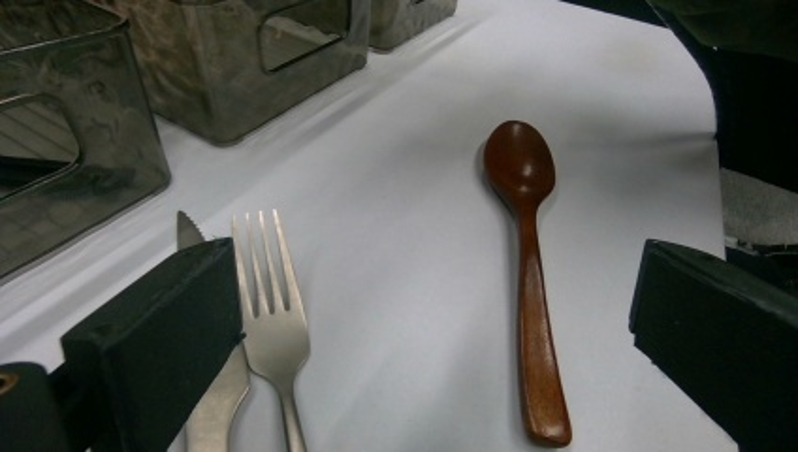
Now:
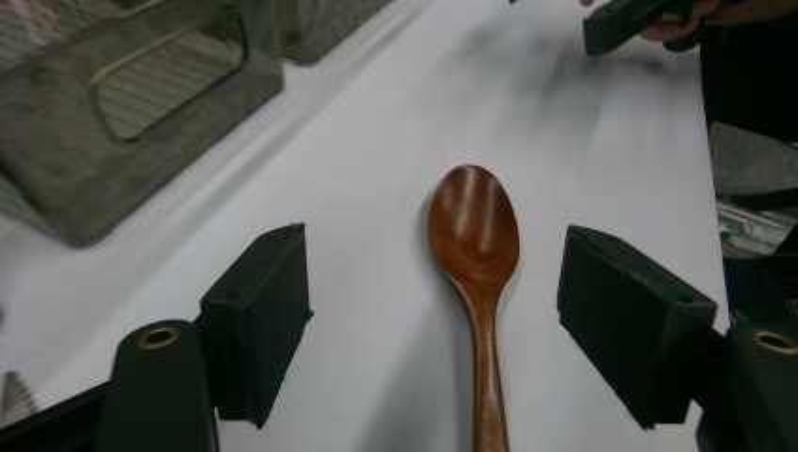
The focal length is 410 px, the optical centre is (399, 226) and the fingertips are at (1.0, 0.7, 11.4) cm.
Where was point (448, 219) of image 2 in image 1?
[500, 153]
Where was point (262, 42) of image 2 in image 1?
[359, 23]
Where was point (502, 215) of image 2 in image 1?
[541, 154]
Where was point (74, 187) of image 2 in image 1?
[232, 96]
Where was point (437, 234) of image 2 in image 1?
[491, 162]
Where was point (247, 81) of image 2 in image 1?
[344, 52]
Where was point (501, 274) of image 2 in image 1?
[541, 189]
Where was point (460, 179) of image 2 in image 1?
[508, 130]
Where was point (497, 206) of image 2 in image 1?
[537, 147]
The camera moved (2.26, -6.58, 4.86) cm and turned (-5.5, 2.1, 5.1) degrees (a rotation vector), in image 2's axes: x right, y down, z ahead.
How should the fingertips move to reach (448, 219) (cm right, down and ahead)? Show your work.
In image 1: (500, 153)
Lens distortion: small
With the camera's turn undone = (500, 153) rotated by (5.5, -2.1, -5.1) degrees = (478, 104)
Shift in y = 104 - 219 = -115 px
Pixels from centre = 104 - 226 = -122 px
Depth = (focal length · move down - pixels from centre · move ahead) / shift = (410 · (-6.58) - (-122) · 4.86) / (-115) = (-2697.8 - (-592.92)) / (-115) = -2104.88 / (-115) = 18.3 cm
Right of the camera = (x - centre x) · depth / focal length = (448 - 399) · 18.3 / 410 = 2.2 cm
Down from the camera = (y - centre y) · depth / focal length = (219 - 226) · 18.3 / 410 = -0.3 cm
Offset = (right, down, depth) - fingertips = (2.2, -0.3, 18.3) - (1.0, 0.7, 11.4) = (1.2, -1.0, 6.9) cm
Is that point where the fingertips would close? no
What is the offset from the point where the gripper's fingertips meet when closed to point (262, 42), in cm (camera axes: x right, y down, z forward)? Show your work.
In image 1: (359, 23)
Lens distortion: small
With the camera's turn undone = (359, 23) rotated by (5.5, -2.1, -5.1) degrees = (320, -24)
Shift in y = -24 - 42 = -66 px
Pixels from centre = -24 - 226 = -250 px
Depth = (focal length · move down - pixels from centre · move ahead) / shift = (410 · (-6.58) - (-250) · 4.86) / (-66) = (-2697.8 - (-1215)) / (-66) = -1482.8 / (-66) = 22.5 cm
Right of the camera = (x - centre x) · depth / focal length = (262 - 399) · 22.5 / 410 = -7.5 cm
Down from the camera = (y - centre y) · depth / focal length = (42 - 226) · 22.5 / 410 = -10.1 cm
Offset = (right, down, depth) - fingertips = (-7.5, -10.1, 22.5) - (1.0, 0.7, 11.4) = (-8.5, -10.8, 11.1) cm
Is that point where the fingertips would close? no
